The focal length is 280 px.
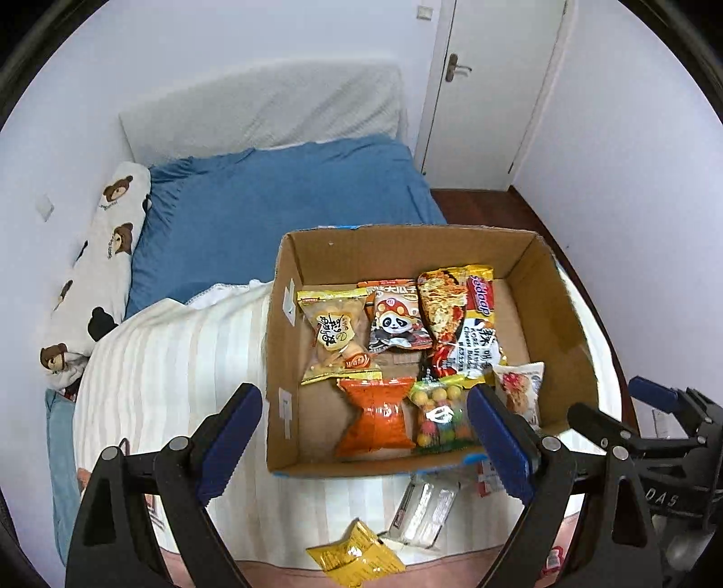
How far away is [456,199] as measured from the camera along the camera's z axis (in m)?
1.797

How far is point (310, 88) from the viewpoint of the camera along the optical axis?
3.354ft

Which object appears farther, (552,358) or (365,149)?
(365,149)

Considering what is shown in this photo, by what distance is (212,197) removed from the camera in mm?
988

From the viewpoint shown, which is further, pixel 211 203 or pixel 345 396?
pixel 211 203

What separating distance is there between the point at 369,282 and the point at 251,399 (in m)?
0.289

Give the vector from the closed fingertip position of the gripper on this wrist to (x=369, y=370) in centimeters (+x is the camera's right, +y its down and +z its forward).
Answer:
(0.5, 3.6, 16.5)

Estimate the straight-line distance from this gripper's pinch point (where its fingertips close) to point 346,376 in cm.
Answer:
16.5

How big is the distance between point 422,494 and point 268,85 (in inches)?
60.23

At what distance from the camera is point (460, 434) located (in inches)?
10.86

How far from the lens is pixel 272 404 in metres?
0.221

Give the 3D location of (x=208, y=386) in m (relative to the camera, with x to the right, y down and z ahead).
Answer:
(-0.194, 0.101, 0.292)

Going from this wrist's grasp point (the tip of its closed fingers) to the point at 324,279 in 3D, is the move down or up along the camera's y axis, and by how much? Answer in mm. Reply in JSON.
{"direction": "up", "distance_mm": 69}

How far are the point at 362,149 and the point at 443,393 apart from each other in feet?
4.044

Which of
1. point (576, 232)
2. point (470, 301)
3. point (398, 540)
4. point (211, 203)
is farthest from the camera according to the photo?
point (576, 232)

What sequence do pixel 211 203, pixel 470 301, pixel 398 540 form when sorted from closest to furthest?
pixel 398 540
pixel 470 301
pixel 211 203

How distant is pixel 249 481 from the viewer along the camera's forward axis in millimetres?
245

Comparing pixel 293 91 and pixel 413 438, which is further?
pixel 293 91

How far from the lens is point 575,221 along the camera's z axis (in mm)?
1371

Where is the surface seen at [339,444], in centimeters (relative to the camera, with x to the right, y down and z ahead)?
(-2.9, 15.3, 27.4)

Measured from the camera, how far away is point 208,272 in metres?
0.812

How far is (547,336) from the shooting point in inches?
11.96

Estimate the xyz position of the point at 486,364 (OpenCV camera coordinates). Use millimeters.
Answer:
(147, 72, 307)

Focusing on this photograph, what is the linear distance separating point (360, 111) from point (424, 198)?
656mm

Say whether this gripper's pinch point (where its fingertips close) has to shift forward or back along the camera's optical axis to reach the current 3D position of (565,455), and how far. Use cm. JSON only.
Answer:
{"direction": "back", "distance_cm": 7.4}

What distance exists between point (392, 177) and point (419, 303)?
0.884m

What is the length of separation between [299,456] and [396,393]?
13.2 centimetres
